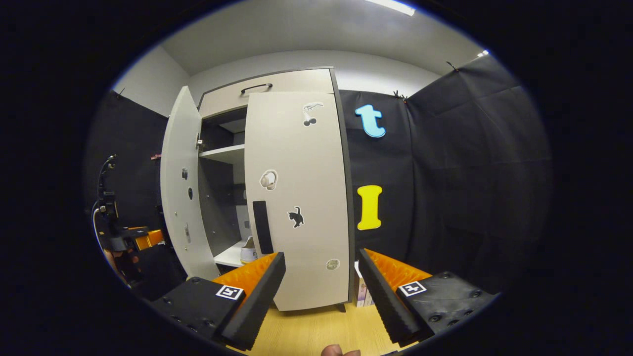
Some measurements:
Q: How far from the camera would you say the point at x=357, y=143 is? Use centimeters. Leave out the unit.
A: 95.3
Q: How far from the camera would you say the point at x=322, y=199 is? Use centimeters. Leave out the unit.
A: 41.6
Q: How far from the camera would you say the point at x=321, y=251 is? Use centimeters. Leave out the unit.
A: 40.9
Q: How far from the camera would you say the point at x=201, y=259 is? Use centimeters. Leave out the unit.
A: 36.8
Q: How far from the camera would you say the point at x=239, y=244 is? Use centimeters. Leave out the unit.
A: 63.7
Q: How far from the camera would you say the point at x=308, y=241 is? Use centimeters. Leave out the unit.
A: 40.7
